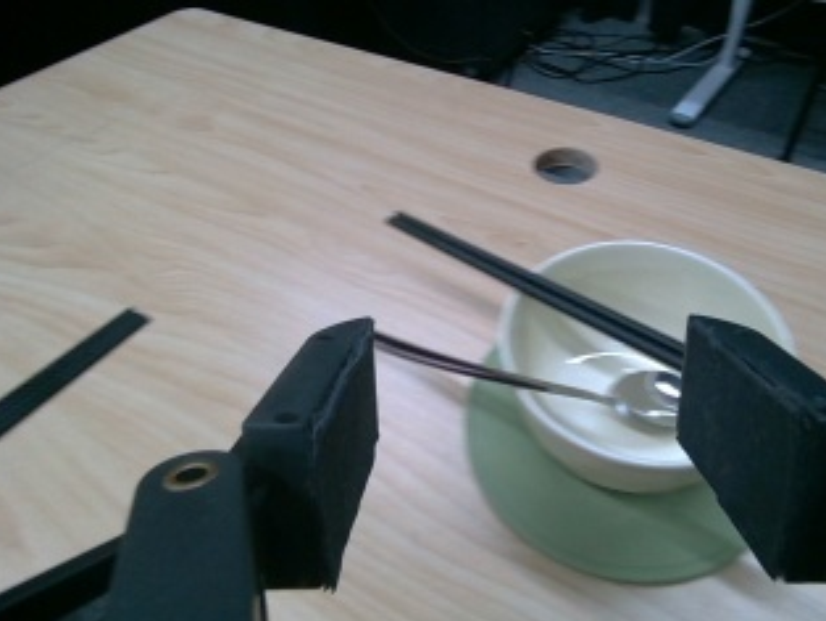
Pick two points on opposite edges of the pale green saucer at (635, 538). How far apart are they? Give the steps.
Real size ~ 12.5 cm
Edges: (468, 442), (721, 567)
Size in pixels = sqrt((721 - 468)**2 + (567 - 442)**2) = 282 px
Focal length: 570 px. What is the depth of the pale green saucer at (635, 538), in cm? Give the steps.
Depth = focal length * real size / size in pixels = 570 * 12.5 / 282 = 25.3 cm
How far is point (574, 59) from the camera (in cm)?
188.2
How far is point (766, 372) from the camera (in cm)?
7.6
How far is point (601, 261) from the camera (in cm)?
28.4
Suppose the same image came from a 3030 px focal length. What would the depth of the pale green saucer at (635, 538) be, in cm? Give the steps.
Depth = focal length * real size / size in pixels = 3030 * 12.5 / 282 = 134.3 cm
